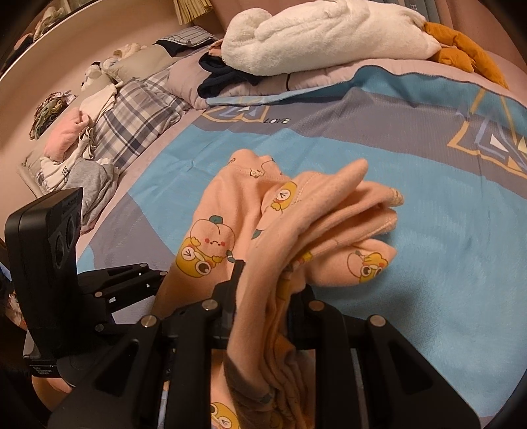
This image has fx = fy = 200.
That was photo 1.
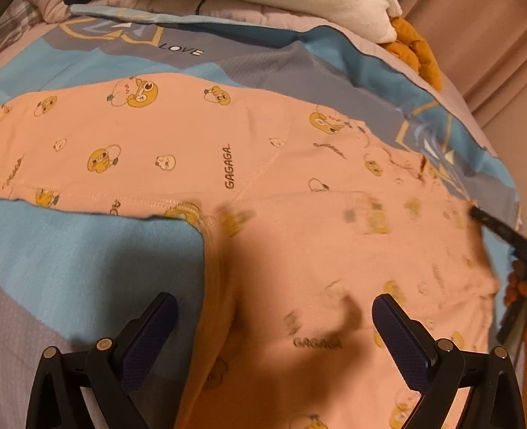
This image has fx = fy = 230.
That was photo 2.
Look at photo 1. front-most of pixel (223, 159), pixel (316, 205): Pixel (316, 205)
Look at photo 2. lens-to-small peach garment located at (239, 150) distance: 15.4 cm
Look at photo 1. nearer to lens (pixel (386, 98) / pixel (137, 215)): Pixel (386, 98)
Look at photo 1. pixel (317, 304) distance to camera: 8.4 cm
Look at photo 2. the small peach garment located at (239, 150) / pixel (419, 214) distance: 18.5 cm
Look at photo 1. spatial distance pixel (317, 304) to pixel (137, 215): 36.7 cm
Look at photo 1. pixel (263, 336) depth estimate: 7.4 cm
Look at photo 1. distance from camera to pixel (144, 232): 28.9 cm
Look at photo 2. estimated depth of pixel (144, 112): 14.5 cm
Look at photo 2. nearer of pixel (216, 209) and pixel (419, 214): Pixel (216, 209)
